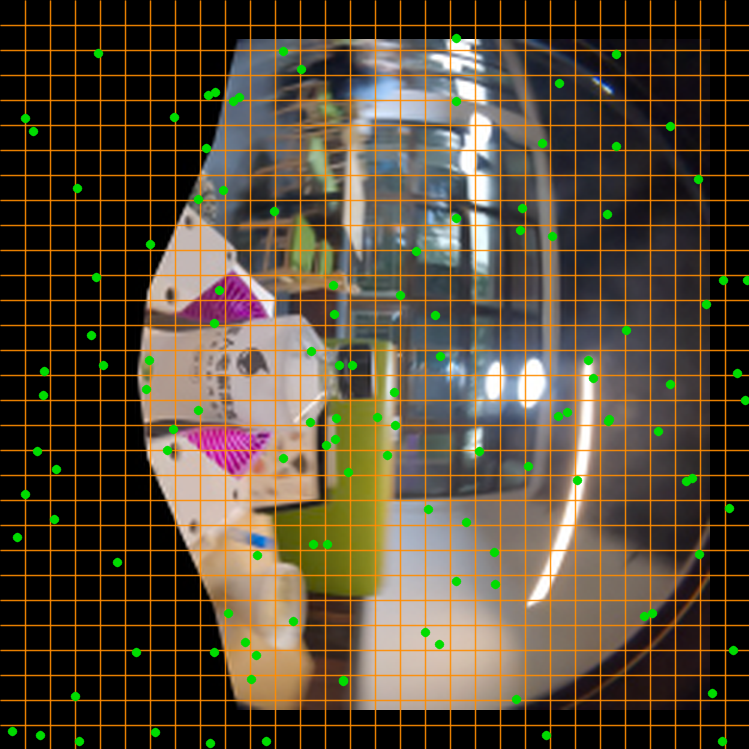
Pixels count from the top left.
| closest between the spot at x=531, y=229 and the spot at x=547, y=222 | the spot at x=547, y=222 |
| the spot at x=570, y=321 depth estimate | 2.07 meters |
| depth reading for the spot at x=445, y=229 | 2.55 meters |
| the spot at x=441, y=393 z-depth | 2.68 meters |
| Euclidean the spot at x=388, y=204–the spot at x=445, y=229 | 0.71 meters |
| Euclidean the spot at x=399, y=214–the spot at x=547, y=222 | 1.69 meters |
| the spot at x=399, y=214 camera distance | 2.54 meters |
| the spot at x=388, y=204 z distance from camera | 2.53 meters |
